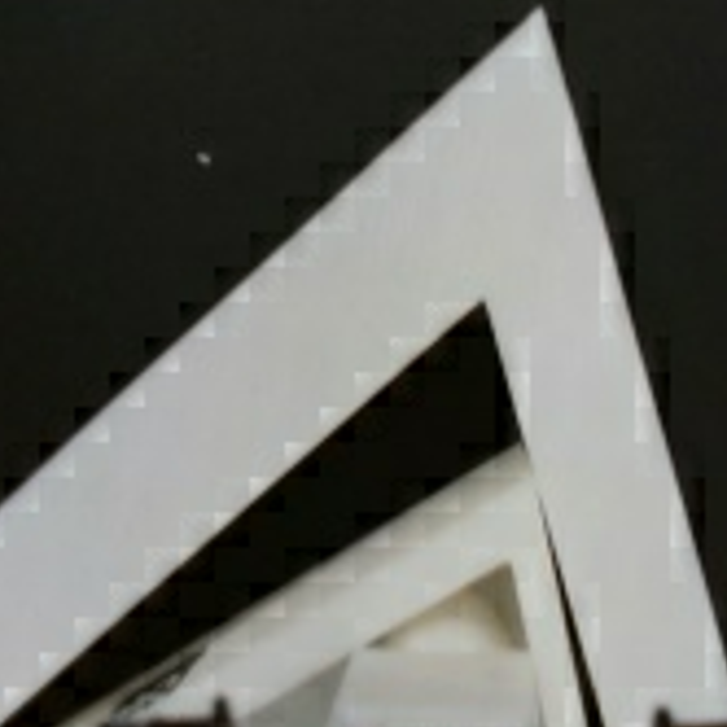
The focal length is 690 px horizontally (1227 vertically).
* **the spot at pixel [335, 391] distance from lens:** 11.7 cm
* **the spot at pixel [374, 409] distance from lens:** 14.4 cm
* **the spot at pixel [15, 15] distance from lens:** 15.7 cm
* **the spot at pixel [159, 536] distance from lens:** 12.4 cm
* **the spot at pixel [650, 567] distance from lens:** 10.8 cm
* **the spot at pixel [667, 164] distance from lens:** 13.4 cm
